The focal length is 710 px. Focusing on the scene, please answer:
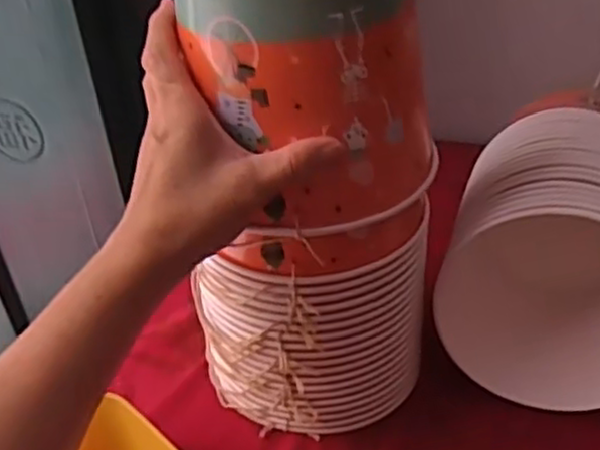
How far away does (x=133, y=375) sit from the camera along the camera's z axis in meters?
0.570

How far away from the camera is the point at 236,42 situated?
0.372 metres

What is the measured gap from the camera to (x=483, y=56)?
82.1cm

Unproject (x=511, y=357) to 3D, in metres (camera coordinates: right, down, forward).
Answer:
(0.164, 0.103, 0.539)

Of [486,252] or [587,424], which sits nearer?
[587,424]

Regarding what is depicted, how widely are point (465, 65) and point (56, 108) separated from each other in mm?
448

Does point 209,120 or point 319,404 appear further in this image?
point 319,404

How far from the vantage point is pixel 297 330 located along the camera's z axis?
1.465 ft

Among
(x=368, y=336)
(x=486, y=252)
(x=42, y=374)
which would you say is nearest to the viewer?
(x=42, y=374)

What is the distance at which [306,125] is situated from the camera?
38.2cm

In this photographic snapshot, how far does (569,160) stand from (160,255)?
0.311 metres

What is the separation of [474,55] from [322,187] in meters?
0.495

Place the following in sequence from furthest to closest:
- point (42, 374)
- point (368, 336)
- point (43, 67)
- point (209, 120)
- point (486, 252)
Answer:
point (43, 67) → point (486, 252) → point (368, 336) → point (209, 120) → point (42, 374)

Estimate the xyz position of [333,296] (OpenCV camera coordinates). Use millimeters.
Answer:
(21, 45, 437)

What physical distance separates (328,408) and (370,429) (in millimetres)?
48

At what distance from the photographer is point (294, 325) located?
445mm

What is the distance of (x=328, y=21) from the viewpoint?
1.187 feet

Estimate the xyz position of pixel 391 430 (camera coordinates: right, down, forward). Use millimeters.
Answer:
(67, 150, 507)

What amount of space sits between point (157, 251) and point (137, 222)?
20 mm

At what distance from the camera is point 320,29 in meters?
0.363

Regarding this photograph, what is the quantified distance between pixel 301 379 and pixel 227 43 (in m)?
0.216

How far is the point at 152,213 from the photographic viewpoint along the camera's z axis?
36.4cm

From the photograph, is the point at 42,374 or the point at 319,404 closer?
the point at 42,374
